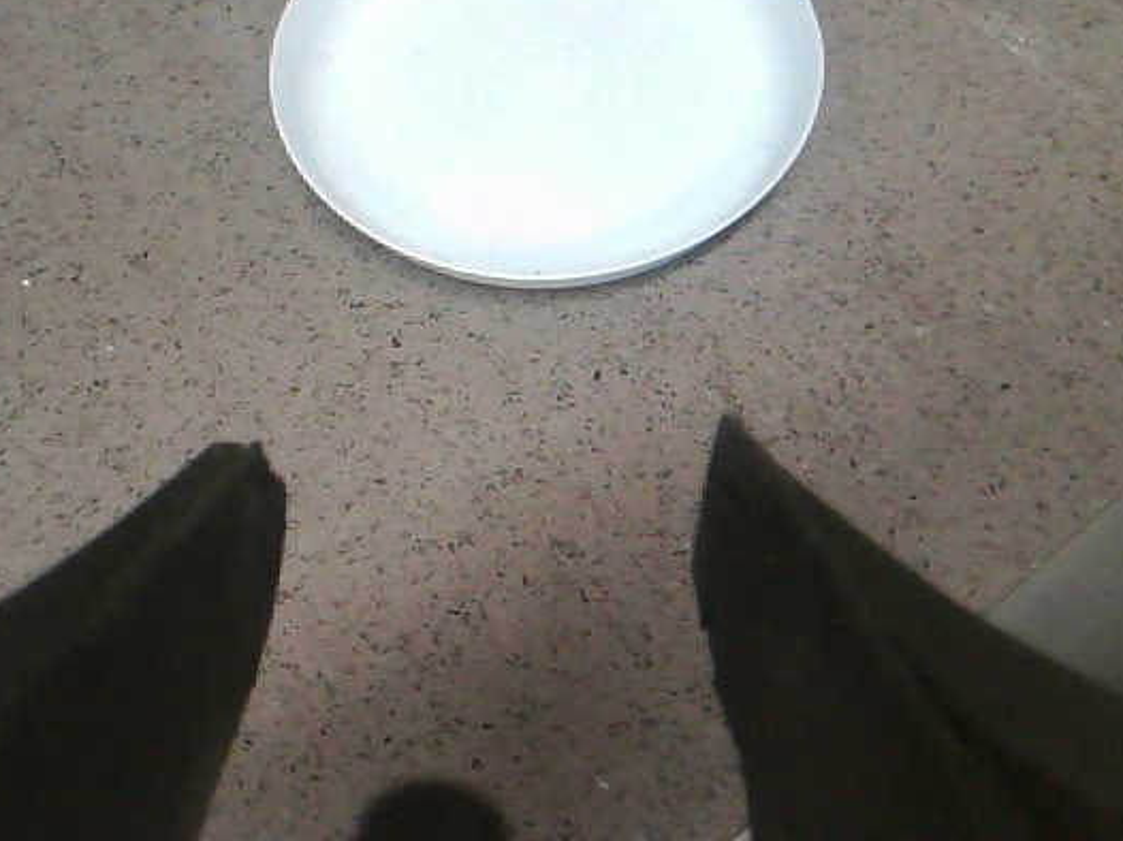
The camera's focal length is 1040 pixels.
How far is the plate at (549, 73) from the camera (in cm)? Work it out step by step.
Real size: about 18.2 cm
Edge pixels: (270, 77), (823, 77)
Apparent size = 823 - 270 = 553 px
Distance = focal length * real size / apparent size = 1040 * 18.2 / 553 = 34.2 cm
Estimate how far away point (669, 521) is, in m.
0.286
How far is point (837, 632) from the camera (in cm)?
8.6
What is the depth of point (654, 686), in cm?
26.4
